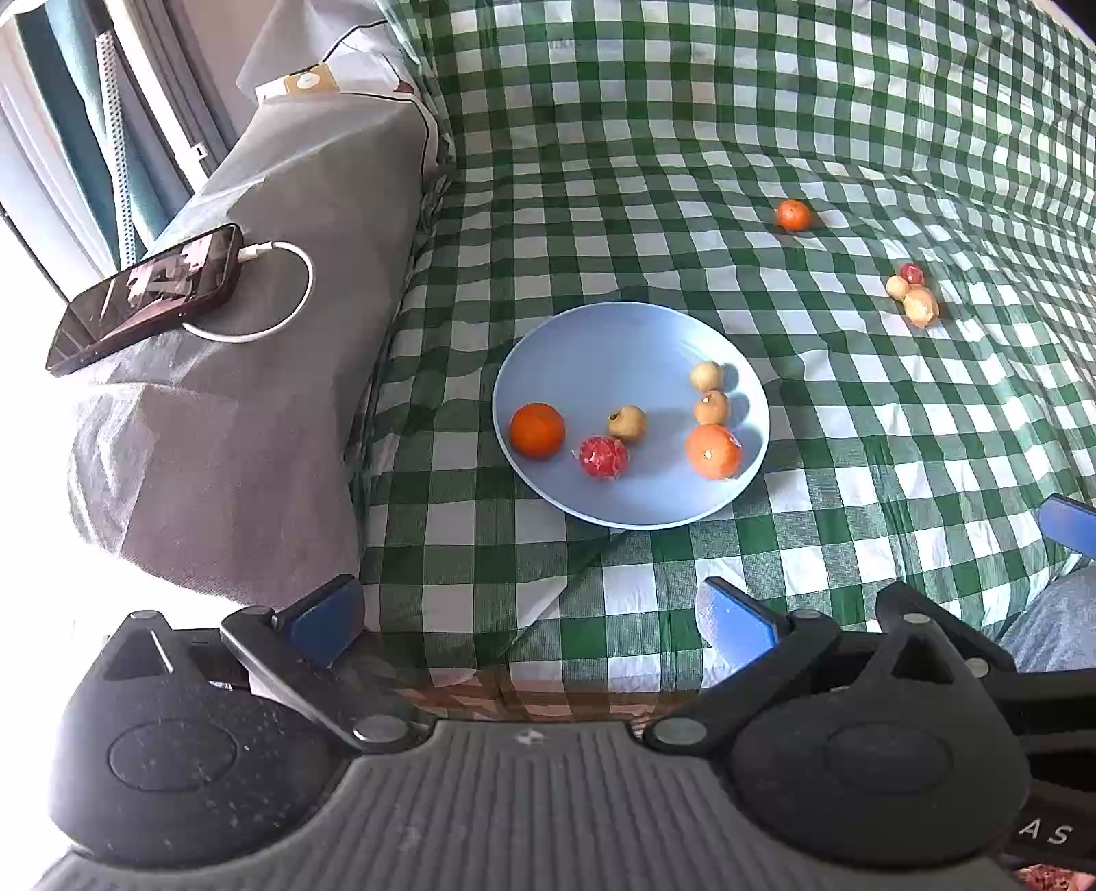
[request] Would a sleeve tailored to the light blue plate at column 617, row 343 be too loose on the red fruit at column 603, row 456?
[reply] yes
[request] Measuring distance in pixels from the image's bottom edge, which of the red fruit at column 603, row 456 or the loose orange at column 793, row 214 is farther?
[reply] the loose orange
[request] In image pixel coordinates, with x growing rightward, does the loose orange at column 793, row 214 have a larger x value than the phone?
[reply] yes
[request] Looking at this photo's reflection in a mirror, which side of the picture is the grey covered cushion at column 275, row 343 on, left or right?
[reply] right
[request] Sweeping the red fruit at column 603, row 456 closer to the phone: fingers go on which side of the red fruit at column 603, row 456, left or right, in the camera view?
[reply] right
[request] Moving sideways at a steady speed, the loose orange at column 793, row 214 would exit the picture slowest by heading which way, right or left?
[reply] left
